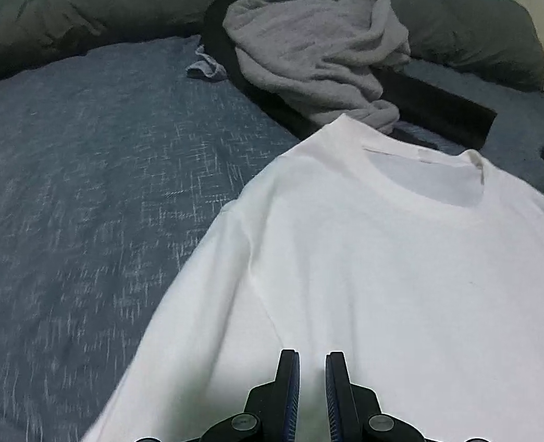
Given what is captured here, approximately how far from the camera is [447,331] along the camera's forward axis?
0.166 metres

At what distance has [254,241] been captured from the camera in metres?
0.186

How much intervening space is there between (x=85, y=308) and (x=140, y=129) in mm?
192

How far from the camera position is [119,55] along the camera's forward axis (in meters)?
0.446

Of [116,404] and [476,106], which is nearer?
[116,404]

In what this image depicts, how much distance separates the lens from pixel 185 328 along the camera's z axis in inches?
5.44

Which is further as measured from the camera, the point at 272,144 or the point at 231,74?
the point at 231,74

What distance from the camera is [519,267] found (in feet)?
0.703

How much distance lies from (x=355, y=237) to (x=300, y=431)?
12.7 centimetres

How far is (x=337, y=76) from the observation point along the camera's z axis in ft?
0.985

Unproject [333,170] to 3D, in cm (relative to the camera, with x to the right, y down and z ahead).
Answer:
(4.8, -4.0, 25.0)

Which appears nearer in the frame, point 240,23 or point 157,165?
point 157,165

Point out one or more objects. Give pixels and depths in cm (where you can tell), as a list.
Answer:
- blue bedsheet (49, 206): 21.2 cm
- white t-shirt (414, 284): 18.7 cm
- crumpled grey sweater (315, 50): 33.5 cm
- grey duvet (49, 8)
- black garment (435, 107): 38.1 cm

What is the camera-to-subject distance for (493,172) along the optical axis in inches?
11.98

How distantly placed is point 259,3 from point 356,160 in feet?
1.044

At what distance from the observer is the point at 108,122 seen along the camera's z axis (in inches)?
11.77

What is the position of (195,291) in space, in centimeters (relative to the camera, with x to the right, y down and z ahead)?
(-3.8, 3.3, 15.2)

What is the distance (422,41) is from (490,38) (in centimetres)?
23.6
